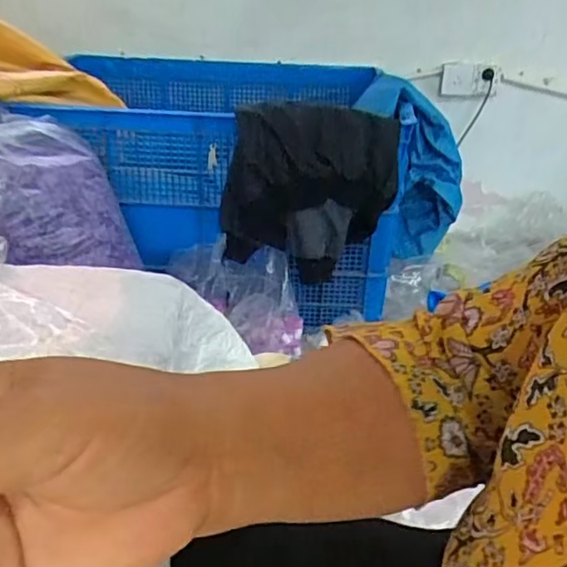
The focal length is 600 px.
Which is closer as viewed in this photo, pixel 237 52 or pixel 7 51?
pixel 7 51

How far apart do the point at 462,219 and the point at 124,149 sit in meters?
1.136

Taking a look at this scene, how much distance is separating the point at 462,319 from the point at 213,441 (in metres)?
0.169

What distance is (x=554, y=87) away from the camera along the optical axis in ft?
5.784

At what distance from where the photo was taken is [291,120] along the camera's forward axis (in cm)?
116.1

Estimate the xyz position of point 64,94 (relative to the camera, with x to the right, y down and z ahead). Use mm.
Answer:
(-440, -380, 1198)

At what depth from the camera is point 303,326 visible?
139.5 centimetres

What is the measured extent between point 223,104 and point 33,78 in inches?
24.33

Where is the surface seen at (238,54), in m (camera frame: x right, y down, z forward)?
(-0.168, -0.849, 2.189)

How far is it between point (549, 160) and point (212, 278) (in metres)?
1.181

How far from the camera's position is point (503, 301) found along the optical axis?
299mm

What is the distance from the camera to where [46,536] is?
7.72 inches

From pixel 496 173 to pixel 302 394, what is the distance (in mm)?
1785

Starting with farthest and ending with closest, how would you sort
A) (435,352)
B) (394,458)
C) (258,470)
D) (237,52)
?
(237,52) > (435,352) > (394,458) > (258,470)

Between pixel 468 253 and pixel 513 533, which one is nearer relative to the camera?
pixel 513 533

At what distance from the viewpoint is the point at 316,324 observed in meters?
1.420

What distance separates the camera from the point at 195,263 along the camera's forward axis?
1.327m

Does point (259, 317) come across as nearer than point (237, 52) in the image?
Yes

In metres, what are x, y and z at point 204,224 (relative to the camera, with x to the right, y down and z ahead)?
(-0.175, -0.131, 1.329)

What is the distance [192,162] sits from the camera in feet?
4.275

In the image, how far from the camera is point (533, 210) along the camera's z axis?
6.256ft

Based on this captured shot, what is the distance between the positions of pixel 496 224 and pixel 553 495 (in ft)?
5.938

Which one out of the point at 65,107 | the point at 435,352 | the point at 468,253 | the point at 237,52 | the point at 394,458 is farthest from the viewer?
the point at 237,52
